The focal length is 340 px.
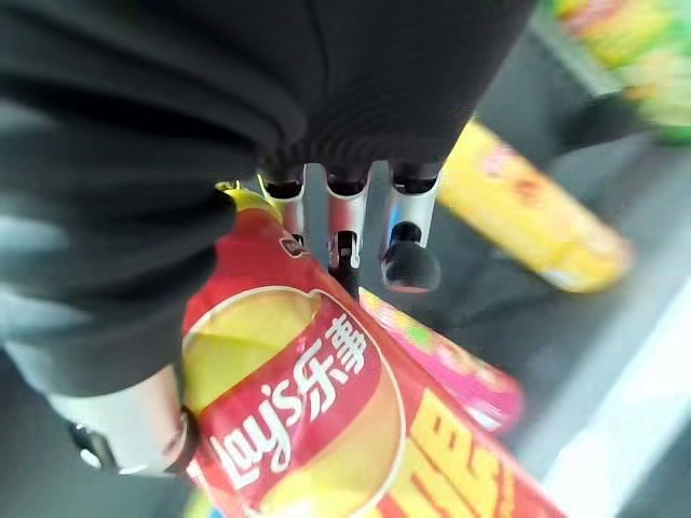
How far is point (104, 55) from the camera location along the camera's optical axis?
0.041 m

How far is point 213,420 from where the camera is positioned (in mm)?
87

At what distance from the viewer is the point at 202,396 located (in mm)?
88

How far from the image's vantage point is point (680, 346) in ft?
0.699

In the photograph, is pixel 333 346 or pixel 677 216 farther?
pixel 677 216

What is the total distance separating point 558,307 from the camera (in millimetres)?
320

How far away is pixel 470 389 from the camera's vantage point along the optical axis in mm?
283

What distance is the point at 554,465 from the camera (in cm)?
24.6

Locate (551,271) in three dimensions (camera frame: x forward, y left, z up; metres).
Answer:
(0.300, -0.195, 0.004)

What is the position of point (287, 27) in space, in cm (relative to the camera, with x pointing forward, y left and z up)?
(4.8, 0.6, 3.5)

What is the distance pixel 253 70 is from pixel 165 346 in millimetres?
53

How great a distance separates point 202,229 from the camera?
0.060m

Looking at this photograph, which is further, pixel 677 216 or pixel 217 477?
pixel 677 216

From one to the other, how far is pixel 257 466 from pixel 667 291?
0.297m

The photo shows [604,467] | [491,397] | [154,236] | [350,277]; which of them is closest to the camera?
[154,236]

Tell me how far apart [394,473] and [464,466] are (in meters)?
0.019

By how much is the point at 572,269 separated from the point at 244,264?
11.81 inches
